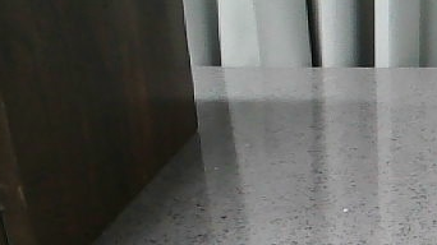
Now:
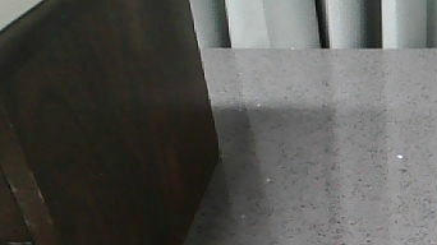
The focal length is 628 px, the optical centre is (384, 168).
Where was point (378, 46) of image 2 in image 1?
[371, 65]
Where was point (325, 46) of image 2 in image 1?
[317, 66]
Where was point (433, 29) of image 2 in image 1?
[427, 55]
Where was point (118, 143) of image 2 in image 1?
[77, 9]
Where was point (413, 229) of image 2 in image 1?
[403, 177]
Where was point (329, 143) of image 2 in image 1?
[315, 123]
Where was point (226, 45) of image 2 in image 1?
[217, 63]
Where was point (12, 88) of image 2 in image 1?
out of view
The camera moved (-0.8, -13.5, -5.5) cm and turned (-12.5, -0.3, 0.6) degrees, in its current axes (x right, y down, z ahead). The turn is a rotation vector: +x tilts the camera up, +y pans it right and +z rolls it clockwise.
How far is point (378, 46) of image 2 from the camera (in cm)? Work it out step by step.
Same point in image 1: (371, 65)
Lens distortion: small
Without the rotation = (371, 65) rotated by (12.5, 0.3, -0.6) degrees = (372, -83)
Parallax in y = -83 - 46 = -129 px
Pixels from centre = -83 - 168 = -251 px
Depth = (focal length * move down - pixels from centre * move ahead) / parallax = (628 * (-13.5) - (-251) * (-5.5)) / (-129) = (-8478 - 1380.5) / (-129) = -9858.5 / (-129) = 76.4 cm
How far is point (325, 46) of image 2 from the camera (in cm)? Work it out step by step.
Same point in image 1: (317, 66)
Lens distortion: small
Without the rotation = (317, 66) rotated by (12.5, 0.3, -0.6) degrees = (314, -81)
Parallax in y = -81 - 46 = -127 px
Pixels from centre = -81 - 168 = -249 px
Depth = (focal length * move down - pixels from centre * move ahead) / parallax = (628 * (-13.5) - (-249) * (-5.5)) / (-127) = (-8478 - 1369.5) / (-127) = -9847.5 / (-127) = 77.5 cm
